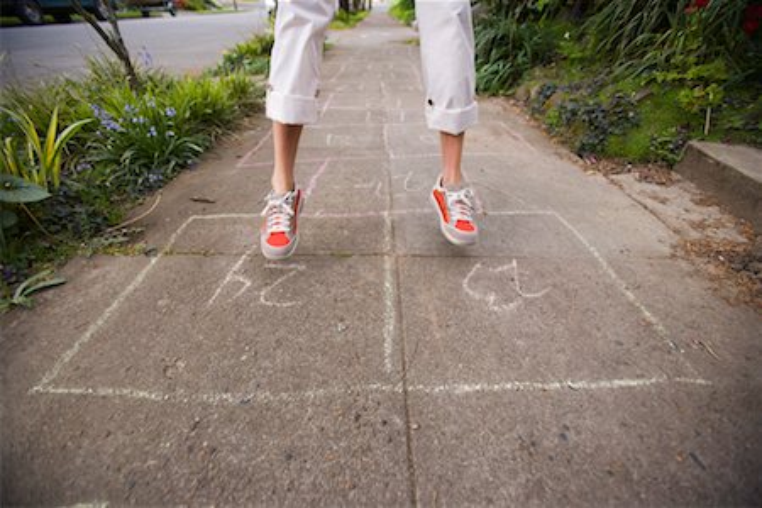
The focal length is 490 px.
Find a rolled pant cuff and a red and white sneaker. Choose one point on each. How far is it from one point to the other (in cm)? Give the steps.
Rolled pant cuff: at (452, 119), depth ≈ 127.0 cm
Red and white sneaker: at (280, 224), depth ≈ 129.3 cm
Gap across the image ≈ 53.0 cm
Depth gap = 129.3 - 127.0 = 2.3 cm
Distance = sqrt(gap across the image^2 + depth gap^2) = sqrt(53.0^2 + 2.3^2) = 53.0 cm
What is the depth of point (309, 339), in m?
1.066
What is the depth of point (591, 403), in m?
0.932
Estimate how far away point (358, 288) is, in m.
1.212
